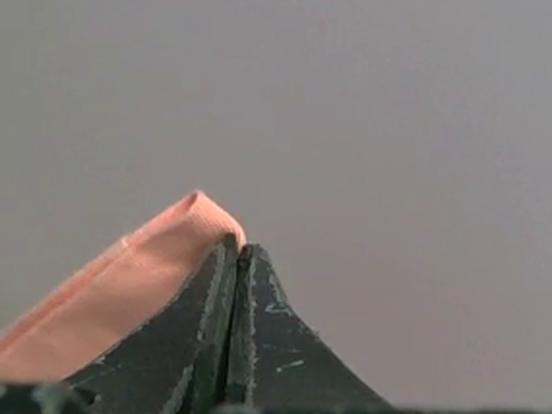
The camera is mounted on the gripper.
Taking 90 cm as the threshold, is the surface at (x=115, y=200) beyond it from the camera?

No

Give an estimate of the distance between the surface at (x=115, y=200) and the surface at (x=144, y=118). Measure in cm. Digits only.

7

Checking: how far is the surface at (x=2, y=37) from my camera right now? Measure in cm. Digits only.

40

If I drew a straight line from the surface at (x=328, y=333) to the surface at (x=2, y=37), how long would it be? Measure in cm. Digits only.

28

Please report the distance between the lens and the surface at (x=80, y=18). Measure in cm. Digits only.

38

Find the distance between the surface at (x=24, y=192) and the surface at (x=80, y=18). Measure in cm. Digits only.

14

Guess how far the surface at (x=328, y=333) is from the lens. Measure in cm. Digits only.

52

